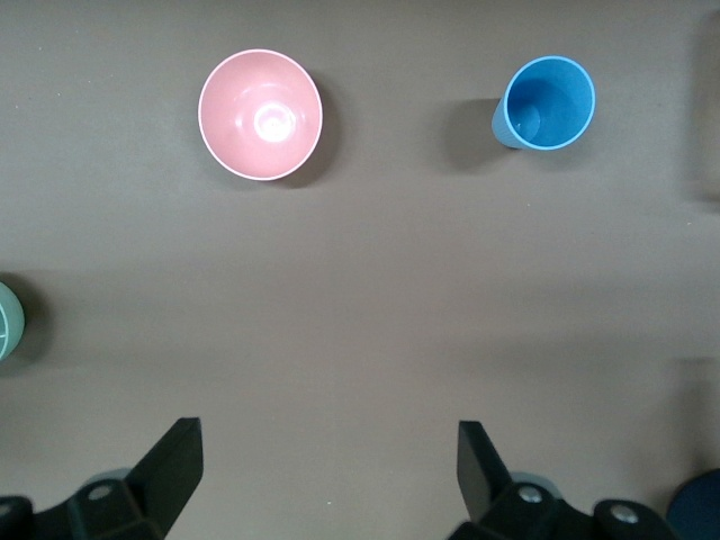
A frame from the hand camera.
TCP lateral offset to the blue cup at pixel [546, 107]	Right by 0.216 m
finger alignment to the pink bowl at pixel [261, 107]	Left by 0.104 m, up by 0.210 m
fingertip plane to the pink bowl	0.371 m
approach-axis distance from the gripper tips to the blue cup at pixel [546, 107]	0.336 m
